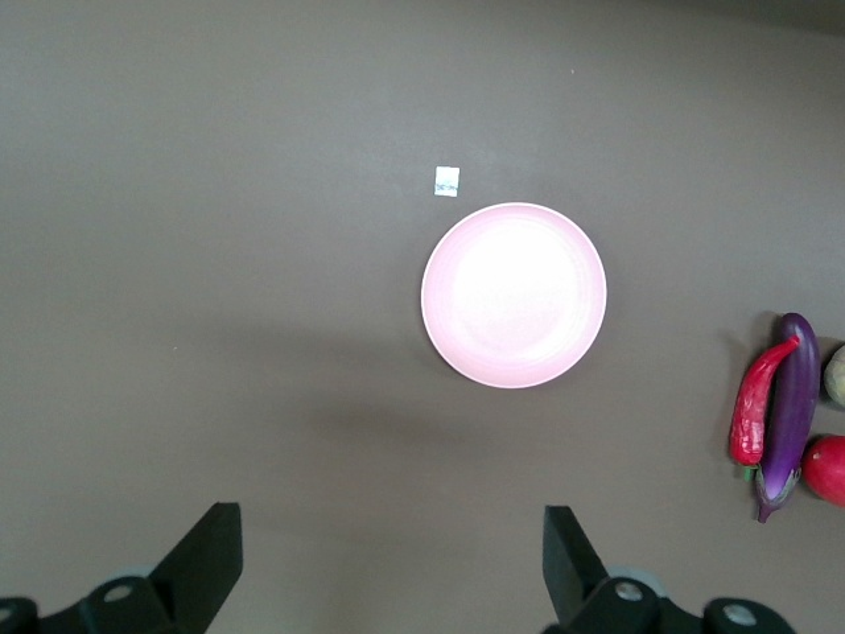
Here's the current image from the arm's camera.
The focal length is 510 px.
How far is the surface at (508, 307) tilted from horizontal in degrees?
1 degree
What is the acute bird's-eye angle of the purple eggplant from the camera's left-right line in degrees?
88 degrees
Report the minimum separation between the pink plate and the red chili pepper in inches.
7 inches
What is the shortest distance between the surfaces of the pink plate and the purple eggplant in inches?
8 inches
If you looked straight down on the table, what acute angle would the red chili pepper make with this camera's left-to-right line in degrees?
79 degrees
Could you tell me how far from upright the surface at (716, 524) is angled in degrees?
90 degrees
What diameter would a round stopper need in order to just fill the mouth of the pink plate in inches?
7 inches
